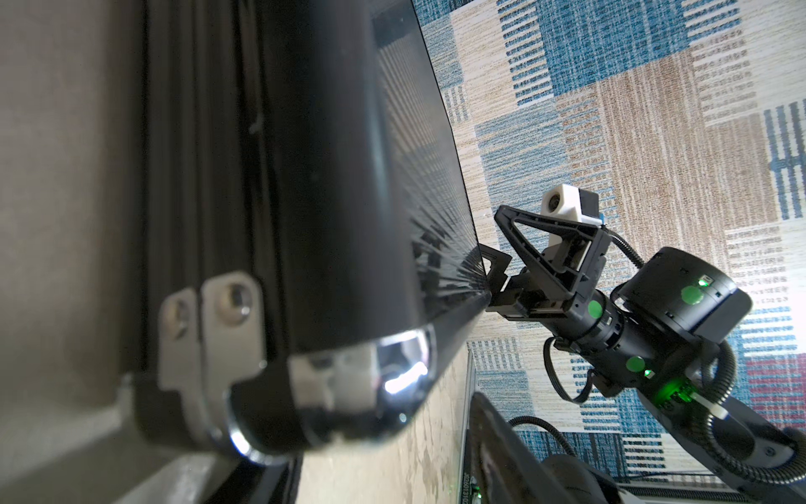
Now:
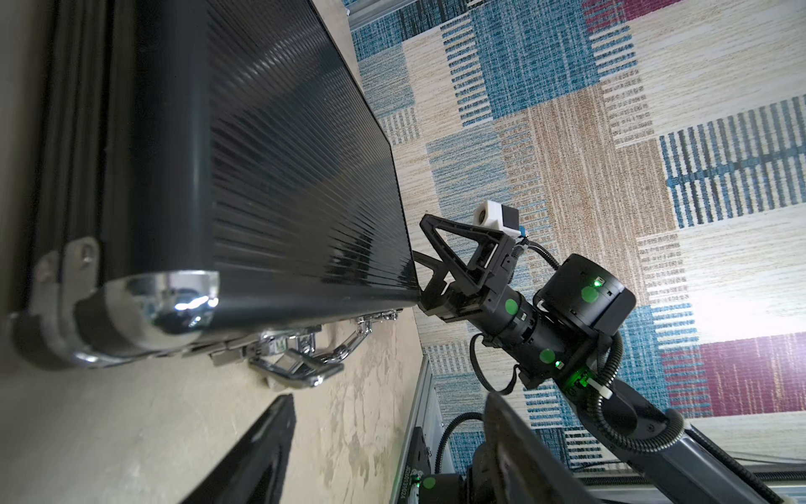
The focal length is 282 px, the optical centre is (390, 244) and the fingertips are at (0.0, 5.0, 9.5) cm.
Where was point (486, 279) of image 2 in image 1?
[579, 283]
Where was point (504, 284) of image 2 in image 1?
[593, 287]
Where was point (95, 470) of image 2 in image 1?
out of view
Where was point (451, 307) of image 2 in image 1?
[521, 308]
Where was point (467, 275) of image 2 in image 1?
[555, 278]
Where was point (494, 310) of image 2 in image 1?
[582, 316]
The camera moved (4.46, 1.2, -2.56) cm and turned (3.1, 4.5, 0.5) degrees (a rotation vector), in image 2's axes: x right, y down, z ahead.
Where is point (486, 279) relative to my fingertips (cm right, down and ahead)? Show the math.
In image 1: (579, 283)
Lens distortion: small
Corrected for the turn = (579, 283) rotated by (-3.1, -4.5, -0.5) degrees = (550, 295)
Disparity in x = 550 - 486 = 64 px
Pixels from centre = 550 - 390 = 160 px
Depth = (focal length * move right - pixels from centre * move ahead) / disparity = (282 * 4.46 - 160 * (-2.56)) / 64 = (1257.72 - (-409.6)) / 64 = 1667.32 / 64 = 26.1 cm
Right of the camera ~ 8.9 cm
Down from the camera ~ 3.0 cm
Offset = (right, down, depth) - fingertips = (8.9, 3.0, 26.1) - (0.0, 5.0, 9.5) = (8.9, -2.0, 16.6) cm
Is that point where the fingertips would close? no
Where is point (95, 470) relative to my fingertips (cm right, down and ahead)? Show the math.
In image 1: out of view, so can't triangulate
Depth by eye ~ 9.0 cm
Right of the camera ~ -9.4 cm
Down from the camera ~ 6.7 cm
Offset = (right, down, depth) - fingertips = (-9.4, 6.7, 9.0) - (0.0, 5.0, 9.5) = (-9.4, 1.7, -0.5) cm
Is that point where the fingertips would close? no
